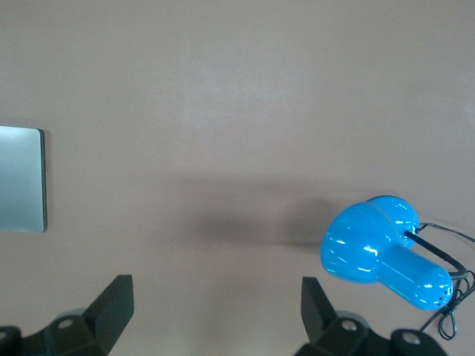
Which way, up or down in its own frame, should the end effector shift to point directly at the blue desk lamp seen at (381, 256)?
down
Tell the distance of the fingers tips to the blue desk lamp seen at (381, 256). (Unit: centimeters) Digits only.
25.2
